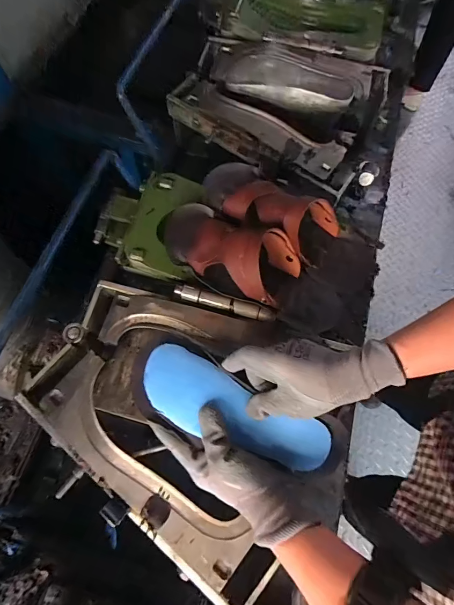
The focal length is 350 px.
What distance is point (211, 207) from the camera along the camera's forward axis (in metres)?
0.540

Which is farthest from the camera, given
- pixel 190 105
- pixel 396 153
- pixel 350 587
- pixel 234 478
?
pixel 396 153

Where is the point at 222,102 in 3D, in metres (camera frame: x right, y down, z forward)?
(-0.007, -0.369, 0.644)

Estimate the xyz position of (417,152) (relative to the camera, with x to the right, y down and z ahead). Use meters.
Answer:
(0.964, -0.761, 1.771)

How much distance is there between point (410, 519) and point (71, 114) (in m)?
1.254

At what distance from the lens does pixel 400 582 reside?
293mm

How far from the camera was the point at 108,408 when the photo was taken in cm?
58.8

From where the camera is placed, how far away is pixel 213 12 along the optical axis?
0.761m

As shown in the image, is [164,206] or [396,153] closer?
[164,206]

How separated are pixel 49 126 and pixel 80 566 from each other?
1.113 m

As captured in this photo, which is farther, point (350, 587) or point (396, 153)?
point (396, 153)

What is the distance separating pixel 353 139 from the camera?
2.728 feet

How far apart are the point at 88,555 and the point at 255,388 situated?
375 mm

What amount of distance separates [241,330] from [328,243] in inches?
7.61

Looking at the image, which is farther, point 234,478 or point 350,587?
point 234,478

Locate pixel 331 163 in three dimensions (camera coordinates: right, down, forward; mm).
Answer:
(183, -243, 611)

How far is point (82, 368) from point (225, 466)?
232 millimetres

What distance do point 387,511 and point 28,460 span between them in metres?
0.560

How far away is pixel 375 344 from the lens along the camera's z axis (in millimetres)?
356

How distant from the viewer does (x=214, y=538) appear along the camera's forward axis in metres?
0.399

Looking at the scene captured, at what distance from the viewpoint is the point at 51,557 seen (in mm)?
514

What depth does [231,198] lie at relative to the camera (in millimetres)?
533

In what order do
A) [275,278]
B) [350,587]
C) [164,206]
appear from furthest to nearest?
[164,206] > [275,278] > [350,587]
